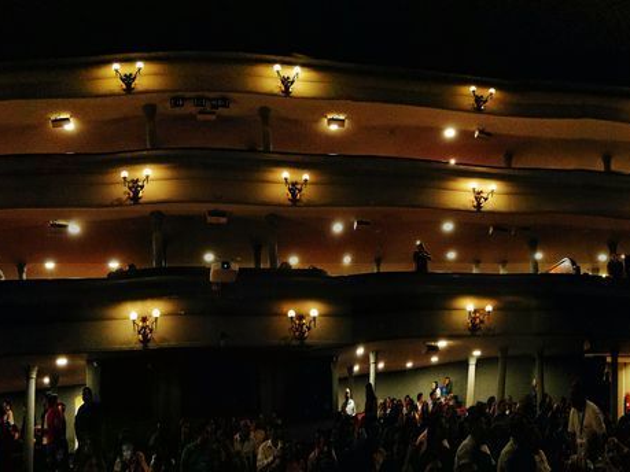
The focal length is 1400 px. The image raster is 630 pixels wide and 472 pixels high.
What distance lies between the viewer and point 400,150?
3870cm

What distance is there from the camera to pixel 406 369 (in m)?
41.2

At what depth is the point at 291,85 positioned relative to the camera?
33863 mm

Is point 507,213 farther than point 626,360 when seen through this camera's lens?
No

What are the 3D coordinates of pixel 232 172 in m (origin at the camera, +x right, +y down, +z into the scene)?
(-1.88, -1.46, 31.93)

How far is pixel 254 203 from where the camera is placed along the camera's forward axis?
105 feet

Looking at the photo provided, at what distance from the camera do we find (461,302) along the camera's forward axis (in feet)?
105

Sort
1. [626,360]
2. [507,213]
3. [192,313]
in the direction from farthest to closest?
[626,360] → [507,213] → [192,313]

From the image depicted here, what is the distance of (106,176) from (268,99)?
4689mm

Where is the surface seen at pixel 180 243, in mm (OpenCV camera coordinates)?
(-3307, 186, 34370)

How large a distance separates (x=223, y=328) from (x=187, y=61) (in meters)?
7.05

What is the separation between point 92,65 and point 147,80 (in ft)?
4.50

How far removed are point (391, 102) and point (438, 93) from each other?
1.50 meters

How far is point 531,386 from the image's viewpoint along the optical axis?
3923 centimetres

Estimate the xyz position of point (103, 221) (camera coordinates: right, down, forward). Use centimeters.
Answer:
(-497, -34, 3266)

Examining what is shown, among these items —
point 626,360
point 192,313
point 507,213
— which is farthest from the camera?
point 626,360

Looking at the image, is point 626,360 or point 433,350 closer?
point 433,350

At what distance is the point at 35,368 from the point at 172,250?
18.3 ft

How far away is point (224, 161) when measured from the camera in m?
31.8

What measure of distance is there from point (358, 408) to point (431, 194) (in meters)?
7.44

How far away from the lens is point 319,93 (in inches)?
1345

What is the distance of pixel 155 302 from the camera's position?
29.6 m

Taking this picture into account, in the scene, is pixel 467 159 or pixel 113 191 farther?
pixel 467 159
